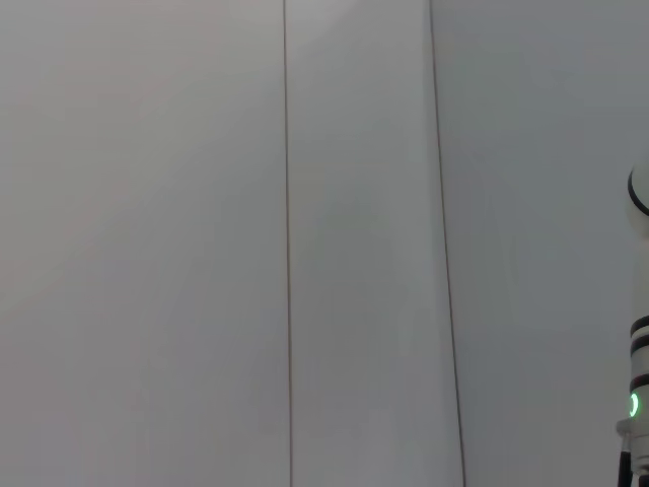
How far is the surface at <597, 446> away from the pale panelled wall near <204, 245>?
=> roughly 541 mm
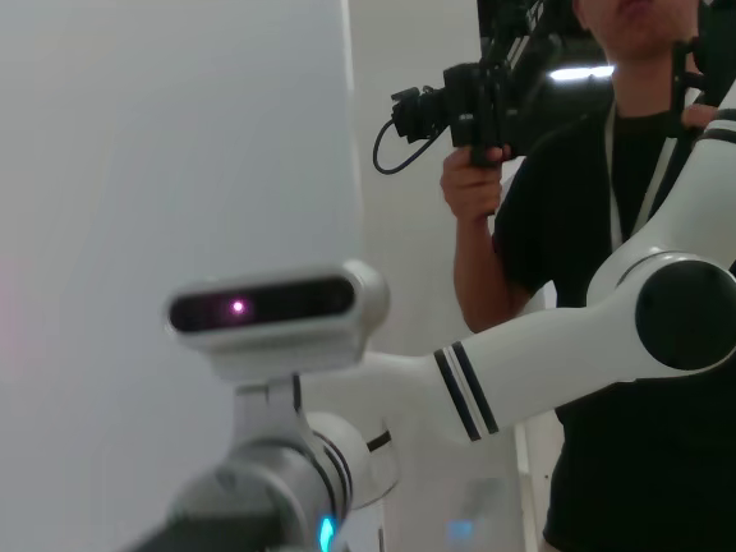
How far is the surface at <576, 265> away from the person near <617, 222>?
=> roughly 74 mm
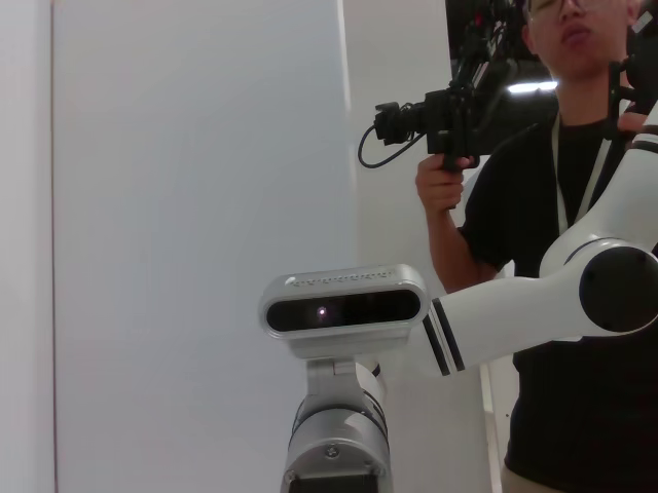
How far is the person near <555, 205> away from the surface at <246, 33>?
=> roughly 541 mm
